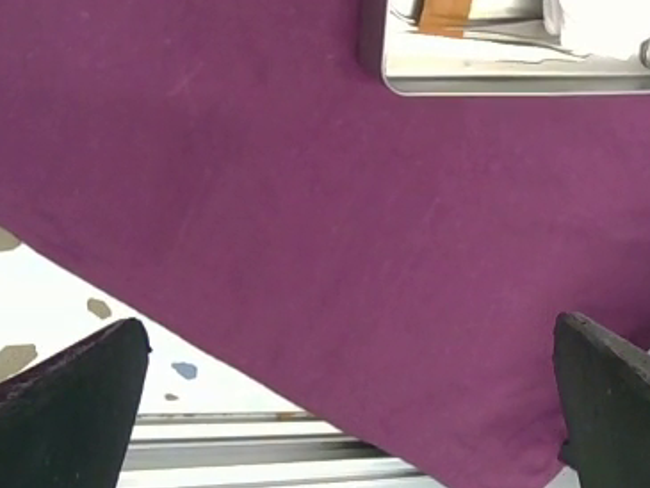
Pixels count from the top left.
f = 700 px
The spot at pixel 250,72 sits 29.9 centimeters from the camera.
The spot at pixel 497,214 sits 37.9 centimeters from the camera.
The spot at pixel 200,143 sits 30.8 centimeters from the camera.
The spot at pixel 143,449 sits 38.4 centimeters from the camera.
